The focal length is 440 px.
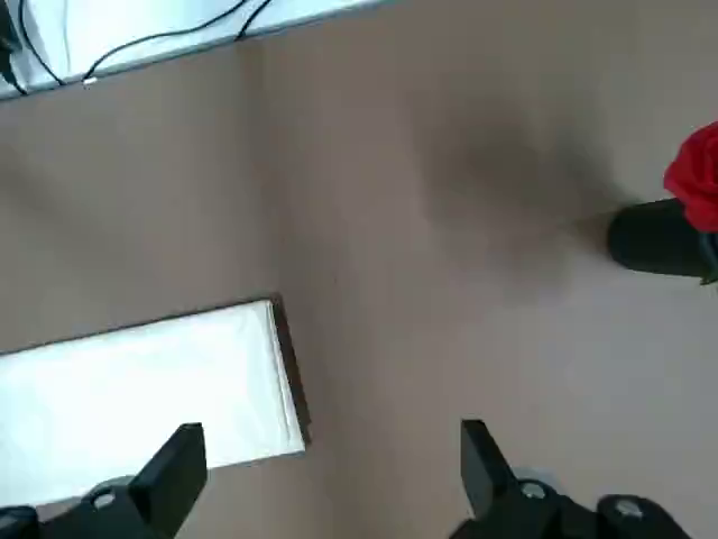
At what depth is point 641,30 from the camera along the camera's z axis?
607 millimetres

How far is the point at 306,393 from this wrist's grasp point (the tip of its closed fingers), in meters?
0.530

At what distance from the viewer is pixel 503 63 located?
2.029 feet

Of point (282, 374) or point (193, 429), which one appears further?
point (282, 374)

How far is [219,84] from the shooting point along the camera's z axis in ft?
2.087

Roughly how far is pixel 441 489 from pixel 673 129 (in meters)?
0.627

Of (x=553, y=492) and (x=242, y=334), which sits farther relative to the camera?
(x=242, y=334)

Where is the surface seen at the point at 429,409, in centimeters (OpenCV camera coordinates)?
(10.4, 20.8, 65.6)

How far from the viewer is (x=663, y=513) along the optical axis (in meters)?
0.089

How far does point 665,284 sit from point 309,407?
0.559m

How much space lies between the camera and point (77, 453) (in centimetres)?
68.1

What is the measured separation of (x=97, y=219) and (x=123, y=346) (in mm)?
199

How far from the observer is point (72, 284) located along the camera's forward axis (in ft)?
2.186

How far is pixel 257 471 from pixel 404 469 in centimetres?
22.9

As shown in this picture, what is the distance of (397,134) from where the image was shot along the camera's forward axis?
2.068 ft

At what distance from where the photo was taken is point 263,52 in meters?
0.631

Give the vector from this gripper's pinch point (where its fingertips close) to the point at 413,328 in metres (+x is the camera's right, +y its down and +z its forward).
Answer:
(0.087, 0.030, 0.493)

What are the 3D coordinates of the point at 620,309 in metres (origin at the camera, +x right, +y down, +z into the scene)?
(0.383, 0.056, 0.635)

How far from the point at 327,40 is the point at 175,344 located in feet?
1.659

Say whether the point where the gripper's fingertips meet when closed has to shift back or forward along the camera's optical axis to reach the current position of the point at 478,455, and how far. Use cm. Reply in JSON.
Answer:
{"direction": "back", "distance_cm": 4.1}

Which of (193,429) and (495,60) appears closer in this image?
(193,429)

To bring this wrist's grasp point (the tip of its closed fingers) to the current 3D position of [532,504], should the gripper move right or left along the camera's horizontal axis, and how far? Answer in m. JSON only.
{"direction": "right", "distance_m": 0.045}

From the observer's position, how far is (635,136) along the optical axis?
617 millimetres

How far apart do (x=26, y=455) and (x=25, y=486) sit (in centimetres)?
5.1

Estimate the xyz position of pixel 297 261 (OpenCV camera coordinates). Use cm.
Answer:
(-9.3, -1.6, 64.9)

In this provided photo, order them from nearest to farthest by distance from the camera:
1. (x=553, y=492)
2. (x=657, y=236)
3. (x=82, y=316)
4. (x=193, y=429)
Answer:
(x=553, y=492)
(x=193, y=429)
(x=657, y=236)
(x=82, y=316)

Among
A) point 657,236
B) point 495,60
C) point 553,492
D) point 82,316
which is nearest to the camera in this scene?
point 553,492
